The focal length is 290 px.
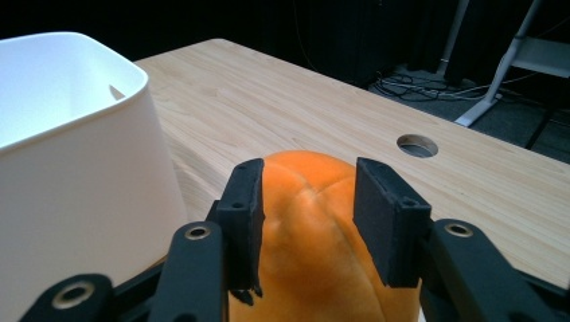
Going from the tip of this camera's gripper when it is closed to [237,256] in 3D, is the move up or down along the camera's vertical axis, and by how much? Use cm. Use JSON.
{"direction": "down", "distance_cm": 1.7}

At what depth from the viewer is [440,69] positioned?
82.55 inches

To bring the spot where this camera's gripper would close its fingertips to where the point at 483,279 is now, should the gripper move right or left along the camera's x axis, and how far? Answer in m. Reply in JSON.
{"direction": "right", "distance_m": 0.027}

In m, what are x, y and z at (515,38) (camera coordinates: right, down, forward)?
(1.213, -0.645, 1.523)

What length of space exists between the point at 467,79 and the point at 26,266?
2.352 metres

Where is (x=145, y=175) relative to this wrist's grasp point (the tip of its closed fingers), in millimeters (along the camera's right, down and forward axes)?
(-99, 3, 77)

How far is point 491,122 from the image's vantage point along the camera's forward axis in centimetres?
162.1

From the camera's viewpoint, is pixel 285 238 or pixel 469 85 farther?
pixel 469 85

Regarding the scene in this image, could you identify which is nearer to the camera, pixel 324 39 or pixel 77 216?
pixel 77 216

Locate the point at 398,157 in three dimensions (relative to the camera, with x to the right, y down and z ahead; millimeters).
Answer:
(136, -4, 349)

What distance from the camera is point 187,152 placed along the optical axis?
0.363 meters

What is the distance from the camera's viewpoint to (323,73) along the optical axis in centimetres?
179.2

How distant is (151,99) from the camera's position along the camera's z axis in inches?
7.07

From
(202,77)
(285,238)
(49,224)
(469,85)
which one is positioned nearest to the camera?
(285,238)

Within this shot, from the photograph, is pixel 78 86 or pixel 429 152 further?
pixel 429 152

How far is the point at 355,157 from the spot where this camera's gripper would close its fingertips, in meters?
0.250

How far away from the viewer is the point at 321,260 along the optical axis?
3.78 inches

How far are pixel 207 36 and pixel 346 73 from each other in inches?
31.71

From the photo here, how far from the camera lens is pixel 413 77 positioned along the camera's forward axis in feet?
6.754

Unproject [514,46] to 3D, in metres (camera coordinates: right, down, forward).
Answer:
(1.215, -0.607, 1.534)

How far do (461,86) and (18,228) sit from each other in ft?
7.525

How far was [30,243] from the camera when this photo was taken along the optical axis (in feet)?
0.504

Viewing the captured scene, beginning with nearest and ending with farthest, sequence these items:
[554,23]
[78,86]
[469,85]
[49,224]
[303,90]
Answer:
1. [49,224]
2. [78,86]
3. [303,90]
4. [554,23]
5. [469,85]

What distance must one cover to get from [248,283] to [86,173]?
0.431 feet

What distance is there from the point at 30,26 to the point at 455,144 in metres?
1.325

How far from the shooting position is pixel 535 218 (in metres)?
0.277

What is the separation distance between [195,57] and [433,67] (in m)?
1.994
